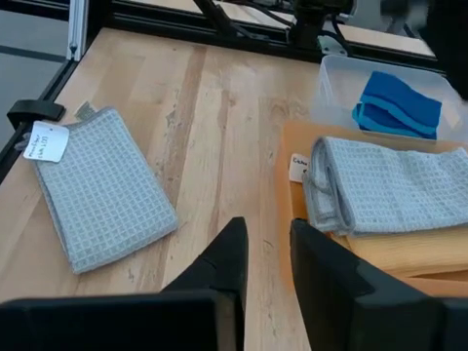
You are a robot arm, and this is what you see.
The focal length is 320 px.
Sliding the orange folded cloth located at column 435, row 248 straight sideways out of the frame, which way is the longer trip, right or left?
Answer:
left
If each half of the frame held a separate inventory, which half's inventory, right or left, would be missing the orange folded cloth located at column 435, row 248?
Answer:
left
